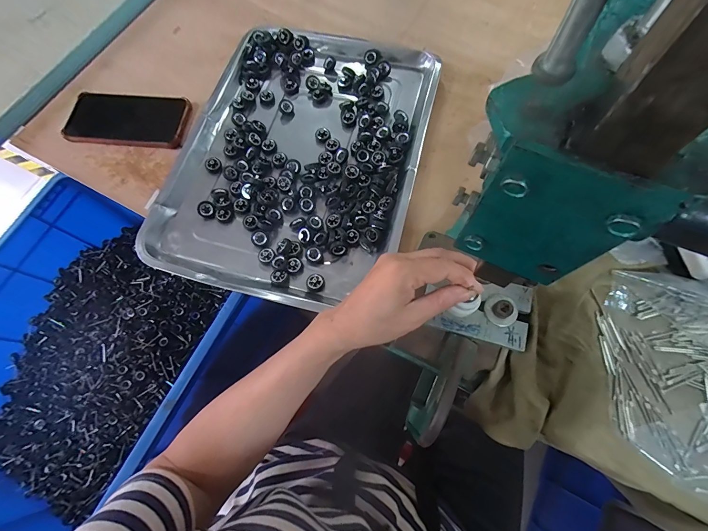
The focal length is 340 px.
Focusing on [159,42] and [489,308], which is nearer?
[489,308]

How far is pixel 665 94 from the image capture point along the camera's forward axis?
8.2cm

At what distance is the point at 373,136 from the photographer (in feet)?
1.41

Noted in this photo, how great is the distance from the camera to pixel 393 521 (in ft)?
1.13

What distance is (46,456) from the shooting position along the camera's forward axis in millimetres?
666

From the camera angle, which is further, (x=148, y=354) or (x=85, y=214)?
(x=85, y=214)

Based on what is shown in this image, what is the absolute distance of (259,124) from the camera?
44.4 cm

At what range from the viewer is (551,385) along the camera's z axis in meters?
0.33

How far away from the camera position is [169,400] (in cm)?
53.4

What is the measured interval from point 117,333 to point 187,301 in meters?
0.13

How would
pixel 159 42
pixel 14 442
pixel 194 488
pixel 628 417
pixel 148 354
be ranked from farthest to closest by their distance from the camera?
pixel 14 442 > pixel 148 354 > pixel 159 42 > pixel 628 417 > pixel 194 488

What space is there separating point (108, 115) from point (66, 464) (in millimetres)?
634

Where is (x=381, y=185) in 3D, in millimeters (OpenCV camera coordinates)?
(32, -94, 395)

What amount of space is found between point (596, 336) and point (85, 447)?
2.760 feet

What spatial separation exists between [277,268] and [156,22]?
480 mm

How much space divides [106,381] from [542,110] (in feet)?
2.47

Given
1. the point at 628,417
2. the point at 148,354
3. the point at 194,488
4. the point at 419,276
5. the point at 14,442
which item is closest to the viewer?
the point at 419,276

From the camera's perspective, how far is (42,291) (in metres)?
0.73

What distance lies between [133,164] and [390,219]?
35.1 centimetres

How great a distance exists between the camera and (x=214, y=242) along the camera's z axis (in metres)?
0.40

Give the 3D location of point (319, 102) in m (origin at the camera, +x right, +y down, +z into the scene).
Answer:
(-0.046, -0.222, 0.459)

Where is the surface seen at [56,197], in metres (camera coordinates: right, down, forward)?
(-0.580, -0.133, 0.656)
